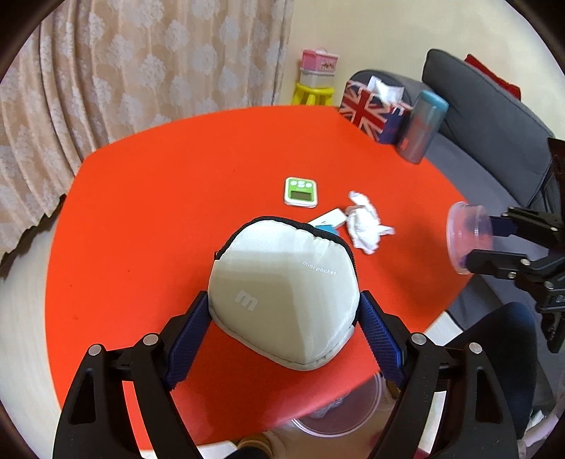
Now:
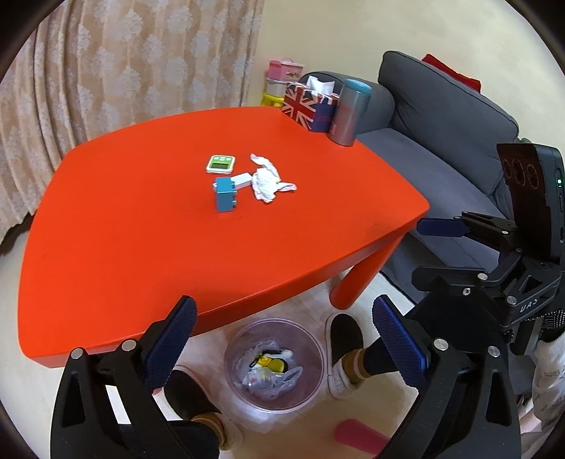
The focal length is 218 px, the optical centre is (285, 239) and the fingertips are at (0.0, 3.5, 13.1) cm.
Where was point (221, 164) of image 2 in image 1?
[302, 192]
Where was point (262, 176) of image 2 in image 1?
[362, 219]
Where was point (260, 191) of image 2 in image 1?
[358, 238]
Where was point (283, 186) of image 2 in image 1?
[382, 230]
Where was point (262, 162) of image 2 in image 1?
[362, 202]
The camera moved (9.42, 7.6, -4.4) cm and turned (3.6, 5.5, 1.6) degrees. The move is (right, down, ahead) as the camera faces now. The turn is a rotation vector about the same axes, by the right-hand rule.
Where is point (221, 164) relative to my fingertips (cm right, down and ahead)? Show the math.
In image 1: (302, 192)
Lens distortion: too large to triangulate
Depth by eye ≈ 31.7 cm
Right of the camera ≈ -10.0 cm
Down from the camera ≈ -11.8 cm
From the fingertips = (right, down, depth) - fingertips = (-10.0, -11.8, 31.7) - (0.0, 3.5, 13.1) = (-10.0, -15.3, 18.6) cm
Between the fingers? no
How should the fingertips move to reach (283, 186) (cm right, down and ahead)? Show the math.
In image 1: (382, 230)
Lens distortion: too large to triangulate
Depth by eye ≈ 29.5 cm
Right of the camera = (x - centre x) * depth / focal length = (283 - 285) * 29.5 / 218 = -0.3 cm
Down from the camera = (y - centre y) * depth / focal length = (186 - 239) * 29.5 / 218 = -7.2 cm
From the fingertips = (right, down, depth) - fingertips = (-0.3, -7.2, 29.5) - (0.0, 3.5, 13.1) = (-0.3, -10.7, 16.4) cm
Between the fingers? no
